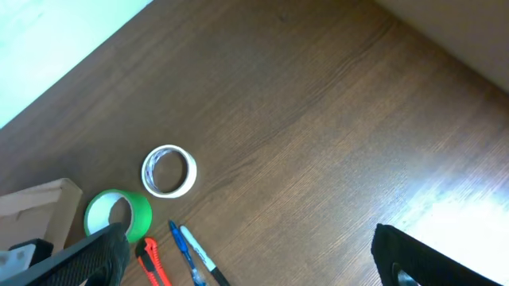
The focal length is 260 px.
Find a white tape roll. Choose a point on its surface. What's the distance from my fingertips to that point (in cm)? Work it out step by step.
Where the fingertips would meet: pixel (251, 236), depth ~ 9.5 cm
White tape roll: pixel (165, 149), depth ~ 45.9 cm
Ahead = object depth - fingertip depth = 45.9 - 9.5 = 36.4 cm
Right of the fingertips ~ -15.5 cm
Down from the fingertips ~ -2.1 cm
Straight-line distance = sqrt(ahead**2 + right**2 + down**2) = sqrt(36.4**2 + (-15.5)**2 + (-2.1)**2) = 39.6 cm
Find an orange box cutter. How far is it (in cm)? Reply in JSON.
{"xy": [145, 251], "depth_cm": 42.4}
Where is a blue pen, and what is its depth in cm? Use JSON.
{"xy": [179, 238], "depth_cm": 42.3}
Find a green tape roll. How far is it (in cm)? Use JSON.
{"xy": [99, 206], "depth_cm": 42.9}
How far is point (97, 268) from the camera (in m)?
0.08
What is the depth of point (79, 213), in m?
0.47
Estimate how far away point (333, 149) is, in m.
0.44
